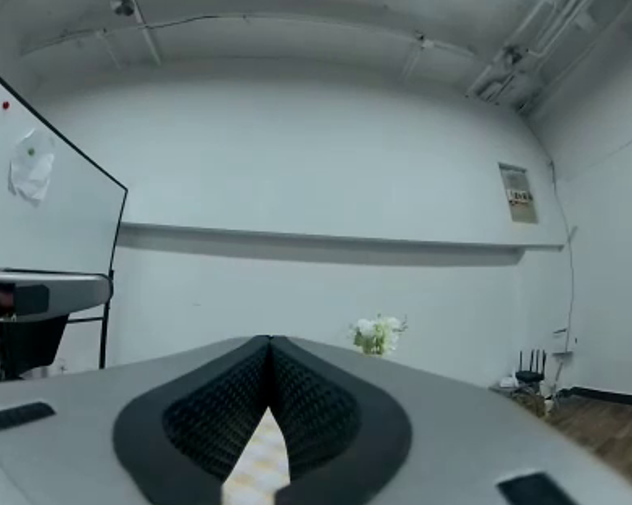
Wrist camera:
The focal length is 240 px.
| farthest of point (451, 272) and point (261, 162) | point (451, 272) |
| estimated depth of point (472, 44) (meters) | 1.61 |
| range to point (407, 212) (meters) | 1.68 |
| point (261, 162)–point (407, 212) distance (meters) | 1.07 |
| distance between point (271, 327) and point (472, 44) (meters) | 2.91 |
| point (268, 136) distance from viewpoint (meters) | 1.59 |
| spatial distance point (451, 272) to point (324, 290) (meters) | 1.01 |
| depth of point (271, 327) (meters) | 1.55 |
